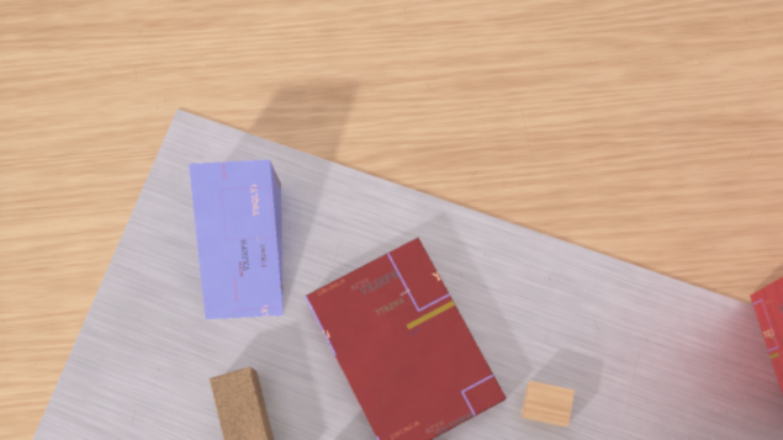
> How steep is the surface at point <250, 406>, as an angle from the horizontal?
1 degree
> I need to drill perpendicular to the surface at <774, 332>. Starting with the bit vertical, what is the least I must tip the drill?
90 degrees
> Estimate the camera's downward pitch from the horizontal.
76 degrees
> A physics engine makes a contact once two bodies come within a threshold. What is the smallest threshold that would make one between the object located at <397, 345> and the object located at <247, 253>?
0.017 m
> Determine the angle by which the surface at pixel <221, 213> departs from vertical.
60 degrees
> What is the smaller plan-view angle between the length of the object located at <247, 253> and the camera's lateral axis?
88 degrees
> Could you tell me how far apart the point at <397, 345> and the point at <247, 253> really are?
0.118 m
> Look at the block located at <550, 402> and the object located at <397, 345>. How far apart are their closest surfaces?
0.012 m
